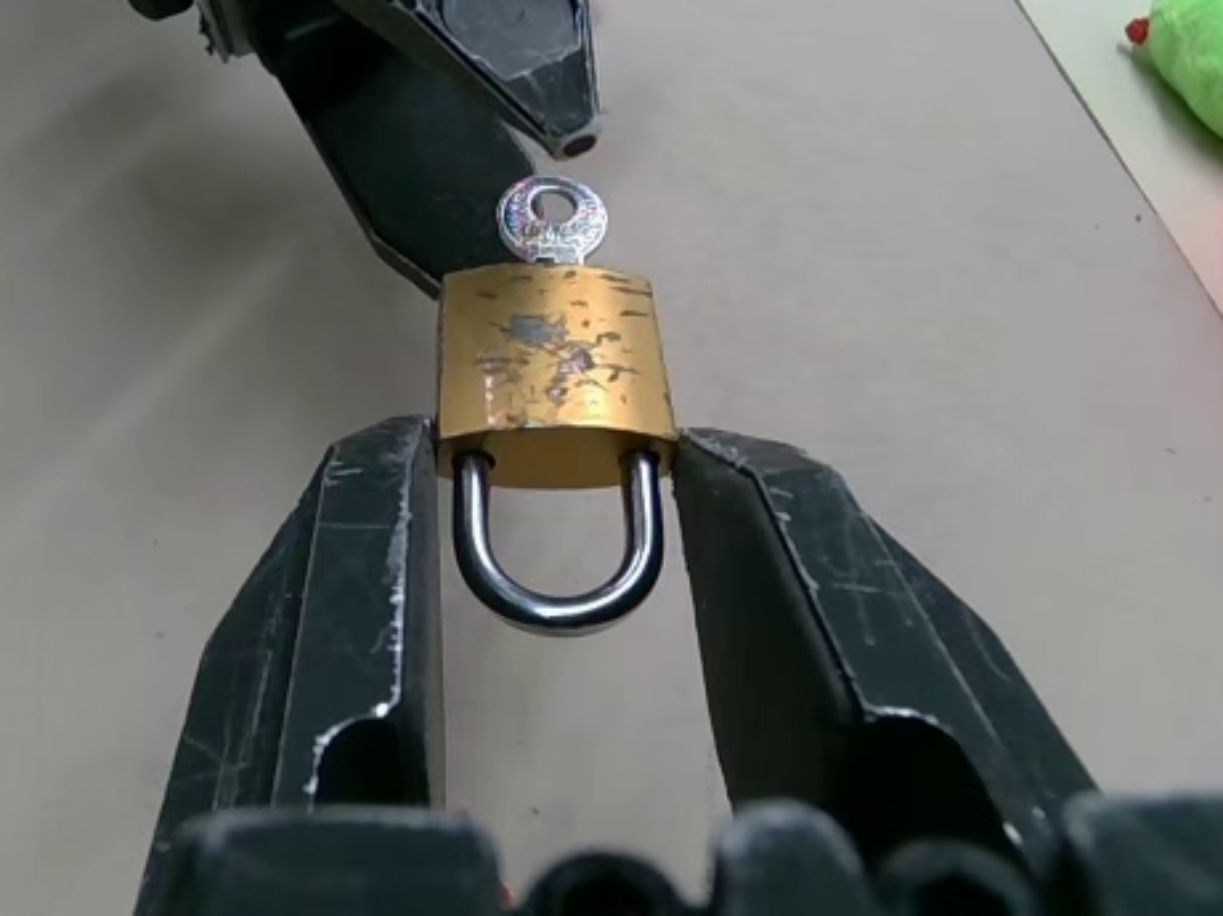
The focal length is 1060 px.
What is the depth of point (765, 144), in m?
0.28
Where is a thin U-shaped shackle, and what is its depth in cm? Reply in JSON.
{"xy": [550, 617], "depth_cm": 9.7}
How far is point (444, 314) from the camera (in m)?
0.11
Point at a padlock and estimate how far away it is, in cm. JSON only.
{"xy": [555, 386], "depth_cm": 10.3}
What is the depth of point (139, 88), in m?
0.22
